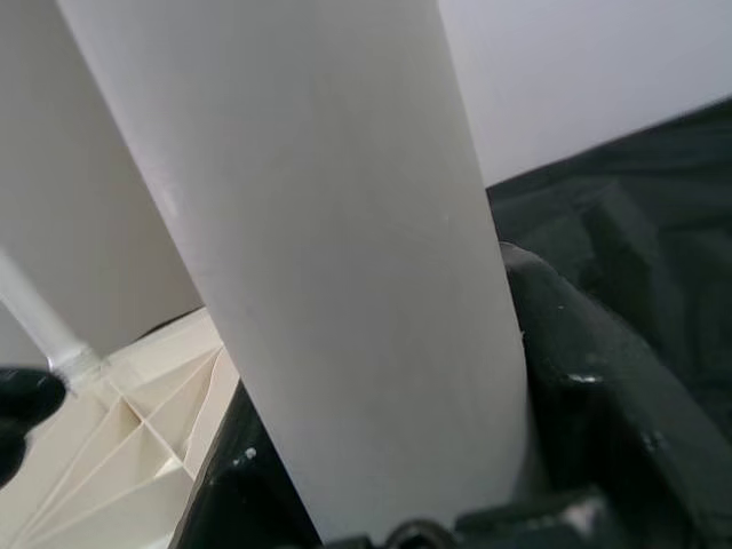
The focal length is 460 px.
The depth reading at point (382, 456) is 5.6 centimetres.
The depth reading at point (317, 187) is 6.2 centimetres.
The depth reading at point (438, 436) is 5.6 centimetres.
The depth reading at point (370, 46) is 6.1 centimetres.
